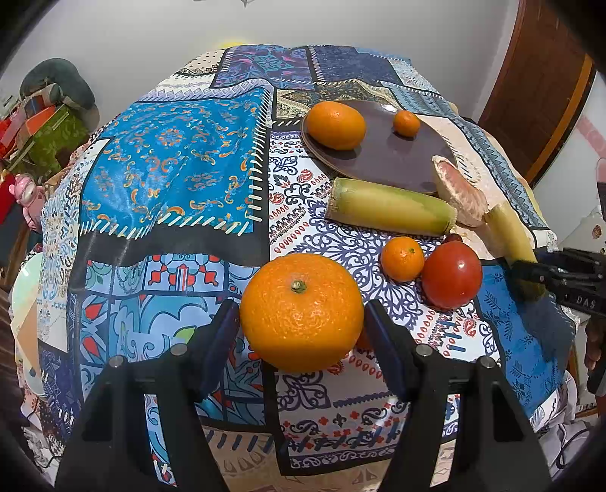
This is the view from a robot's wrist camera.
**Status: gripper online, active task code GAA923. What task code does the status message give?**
The active task code is GAA923.

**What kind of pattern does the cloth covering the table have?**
Patchwork of ornate printed designs

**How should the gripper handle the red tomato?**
Grip it gently around its sides so that the soft skin isn't crushed or split.

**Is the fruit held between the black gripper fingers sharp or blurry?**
Sharp

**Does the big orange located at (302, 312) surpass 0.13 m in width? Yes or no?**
No.

